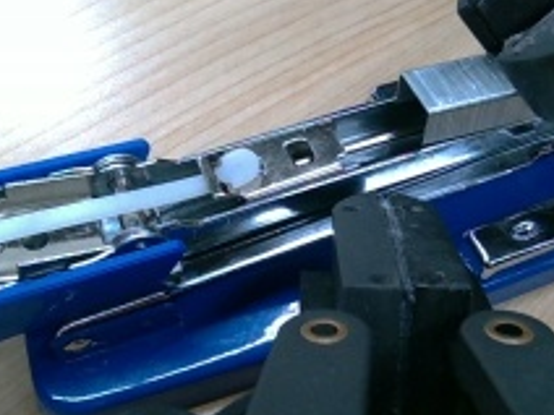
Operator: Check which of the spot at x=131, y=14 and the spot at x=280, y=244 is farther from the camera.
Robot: The spot at x=131, y=14.
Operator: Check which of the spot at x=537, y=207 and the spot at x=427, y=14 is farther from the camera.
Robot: The spot at x=427, y=14.
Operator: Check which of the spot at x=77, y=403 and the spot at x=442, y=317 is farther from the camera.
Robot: The spot at x=77, y=403.
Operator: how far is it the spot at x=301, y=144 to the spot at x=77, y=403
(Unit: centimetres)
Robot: 5.9 cm.
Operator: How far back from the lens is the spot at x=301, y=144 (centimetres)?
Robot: 10.5 cm.
